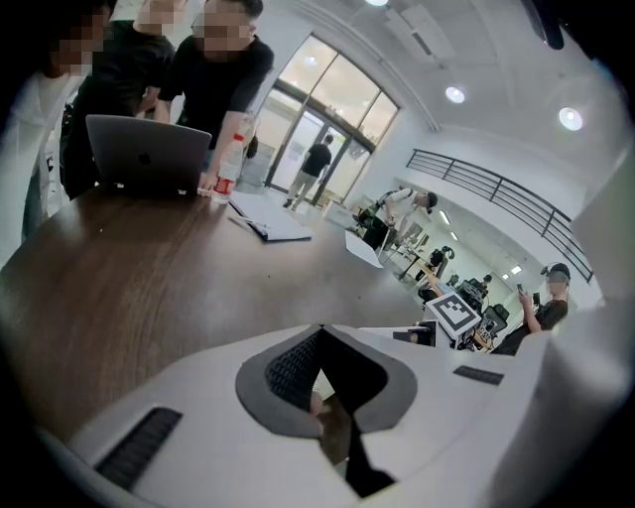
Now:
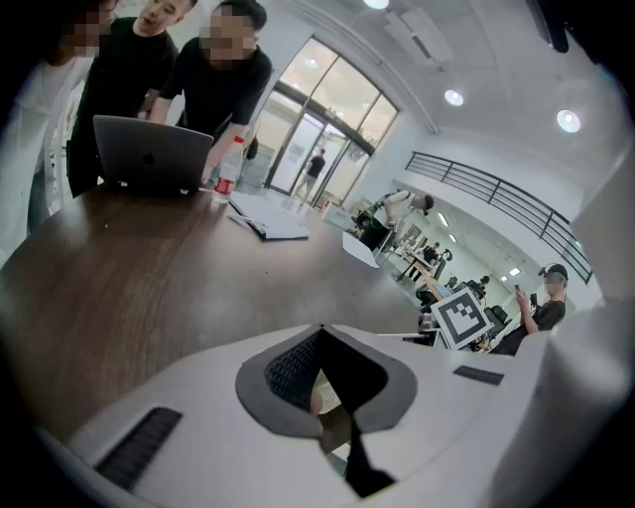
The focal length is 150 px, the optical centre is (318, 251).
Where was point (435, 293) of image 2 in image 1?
[437, 291]
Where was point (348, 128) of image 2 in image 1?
[349, 126]
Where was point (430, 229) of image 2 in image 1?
[431, 227]
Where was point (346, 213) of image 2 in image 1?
[347, 212]
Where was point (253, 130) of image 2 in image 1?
[253, 129]
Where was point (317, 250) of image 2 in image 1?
[321, 251]
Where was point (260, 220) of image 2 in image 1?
[261, 221]
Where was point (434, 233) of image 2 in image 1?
[435, 231]
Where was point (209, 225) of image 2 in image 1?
[209, 227]
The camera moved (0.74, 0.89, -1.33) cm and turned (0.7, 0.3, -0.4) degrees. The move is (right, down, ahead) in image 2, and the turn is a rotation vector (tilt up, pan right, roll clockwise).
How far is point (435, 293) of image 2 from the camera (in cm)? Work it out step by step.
Same point in image 1: (437, 291)
Lens distortion: too large to triangulate
Depth by eye ≈ 109.6 cm
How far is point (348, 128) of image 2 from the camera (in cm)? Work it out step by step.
Same point in image 1: (349, 126)
Lens distortion: too large to triangulate
Depth by eye ≈ 360.4 cm
